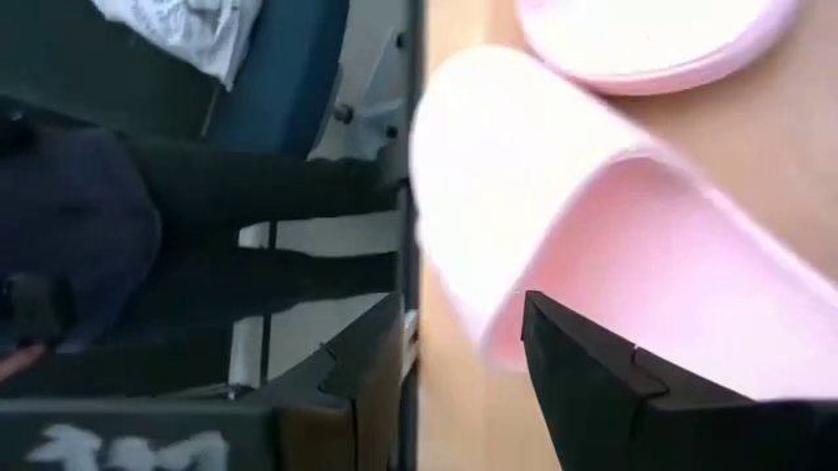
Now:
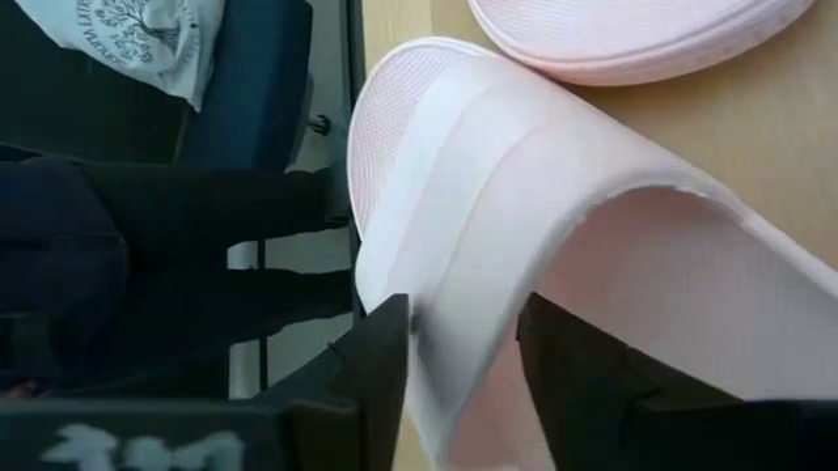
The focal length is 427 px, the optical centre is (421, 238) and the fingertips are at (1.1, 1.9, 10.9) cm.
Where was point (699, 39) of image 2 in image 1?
[700, 64]
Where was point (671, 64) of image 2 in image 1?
[676, 81]
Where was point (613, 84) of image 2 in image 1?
[631, 94]
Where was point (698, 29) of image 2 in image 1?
[699, 56]
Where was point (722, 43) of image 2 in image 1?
[716, 67]
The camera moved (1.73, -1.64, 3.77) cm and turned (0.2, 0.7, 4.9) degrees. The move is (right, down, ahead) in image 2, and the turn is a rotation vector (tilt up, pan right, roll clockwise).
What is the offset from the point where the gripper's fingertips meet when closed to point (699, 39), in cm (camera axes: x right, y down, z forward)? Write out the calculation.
Match in image 1: (700, 64)
Lens distortion: small
Without the rotation = (700, 64) rotated by (-0.2, -0.7, -4.9) degrees = (677, 44)
Parallax in x = 677 - 699 = -22 px
Pixels from centre = 677 - 421 = 256 px
Depth = (focal length · move right - pixels from centre · move ahead) / parallax = (427 · 1.73 - 256 · 3.77) / (-22) = (738.71 - 965.12) / (-22) = -226.41 / (-22) = 10.3 cm
Right of the camera = (x - centre x) · depth / focal length = (699 - 421) · 10.3 / 427 = 6.7 cm
Down from the camera = (y - centre y) · depth / focal length = (39 - 238) · 10.3 / 427 = -4.8 cm
Offset = (right, down, depth) - fingertips = (6.7, -4.8, 10.3) - (1.1, 1.9, 10.9) = (5.6, -6.7, -0.6) cm
Between the fingers? no
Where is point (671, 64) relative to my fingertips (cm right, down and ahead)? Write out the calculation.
Match in image 1: (676, 81)
Lens distortion: small, but the parallax is too slight for a reliable depth
Depth by eye ≈ 10.1 cm
Right of the camera = (x - centre x) · depth / focal length = (671 - 421) · 10.1 / 427 = 5.9 cm
Down from the camera = (y - centre y) · depth / focal length = (64 - 238) · 10.1 / 427 = -4.1 cm
Offset = (right, down, depth) - fingertips = (5.9, -4.1, 10.1) - (1.1, 1.9, 10.9) = (4.8, -6.0, -0.8) cm
Between the fingers? no
